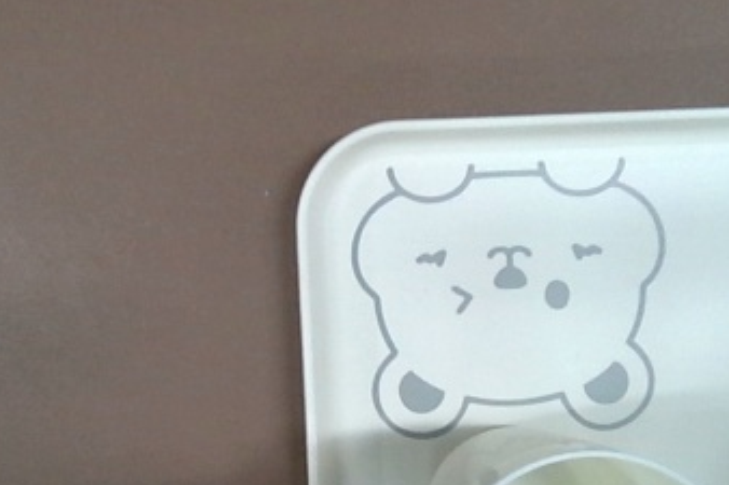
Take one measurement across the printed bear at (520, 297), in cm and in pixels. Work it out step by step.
Real size ≈ 9.0 cm
Edge pixels: (376, 305), (645, 292)
Apparent size = sqrt((645 - 376)^2 + (305 - 292)^2) = 269 px
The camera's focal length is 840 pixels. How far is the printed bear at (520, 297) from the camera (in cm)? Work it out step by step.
Depth = focal length * real size / apparent size = 840 * 9.0 / 269 = 28.1 cm
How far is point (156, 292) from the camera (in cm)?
28.2
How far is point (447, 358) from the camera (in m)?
0.280
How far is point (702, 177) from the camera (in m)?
0.278
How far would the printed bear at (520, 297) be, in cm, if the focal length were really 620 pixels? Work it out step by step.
Depth = focal length * real size / apparent size = 620 * 9.0 / 269 = 20.7 cm
